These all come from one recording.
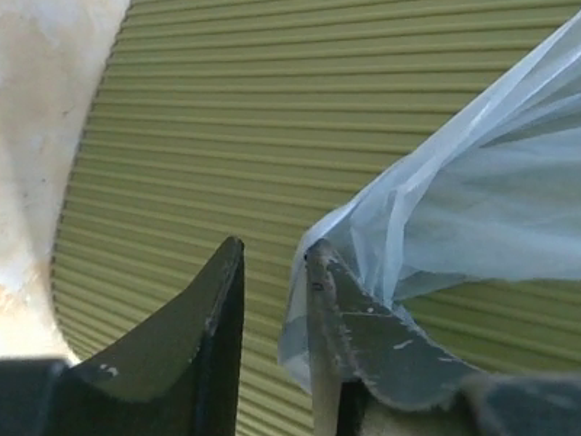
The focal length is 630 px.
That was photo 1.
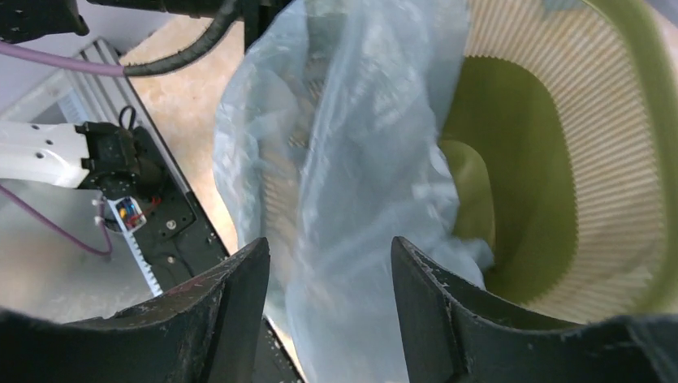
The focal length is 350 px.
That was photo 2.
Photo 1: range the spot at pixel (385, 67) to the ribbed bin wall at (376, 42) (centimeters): 0.9
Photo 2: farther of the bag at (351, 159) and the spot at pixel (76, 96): spot at pixel (76, 96)
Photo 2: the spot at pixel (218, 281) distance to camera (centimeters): 9.3
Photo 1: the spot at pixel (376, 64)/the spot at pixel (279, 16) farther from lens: spot at pixel (279, 16)
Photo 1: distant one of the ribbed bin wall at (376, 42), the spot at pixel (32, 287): spot at pixel (32, 287)
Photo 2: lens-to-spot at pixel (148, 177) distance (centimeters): 51.5
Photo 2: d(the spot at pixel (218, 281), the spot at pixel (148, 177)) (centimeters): 49.3
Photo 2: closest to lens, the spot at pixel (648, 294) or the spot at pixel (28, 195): spot at pixel (648, 294)
